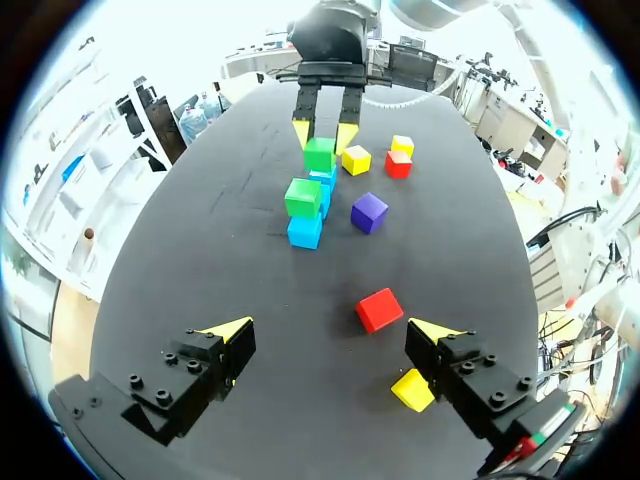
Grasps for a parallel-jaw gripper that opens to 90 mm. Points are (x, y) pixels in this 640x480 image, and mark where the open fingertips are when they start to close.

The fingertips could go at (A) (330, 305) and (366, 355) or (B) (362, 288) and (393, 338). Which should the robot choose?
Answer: B

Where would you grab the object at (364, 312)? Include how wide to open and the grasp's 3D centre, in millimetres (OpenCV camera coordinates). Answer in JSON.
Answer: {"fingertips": [[352, 326], [399, 301]], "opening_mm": 54, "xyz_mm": [45, 67, 192]}

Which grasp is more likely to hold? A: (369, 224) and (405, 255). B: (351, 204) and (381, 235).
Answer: B

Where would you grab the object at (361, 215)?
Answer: [[346, 207], [388, 231]]

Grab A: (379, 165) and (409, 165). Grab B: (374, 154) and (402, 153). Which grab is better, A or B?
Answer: A

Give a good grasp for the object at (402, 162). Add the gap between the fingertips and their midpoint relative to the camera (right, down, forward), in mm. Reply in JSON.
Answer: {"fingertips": [[374, 169], [416, 168]], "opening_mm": 74, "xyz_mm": [103, -116, 298]}

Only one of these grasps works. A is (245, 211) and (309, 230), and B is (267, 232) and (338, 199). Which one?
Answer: B

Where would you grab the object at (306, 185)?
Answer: [[280, 212], [329, 218]]

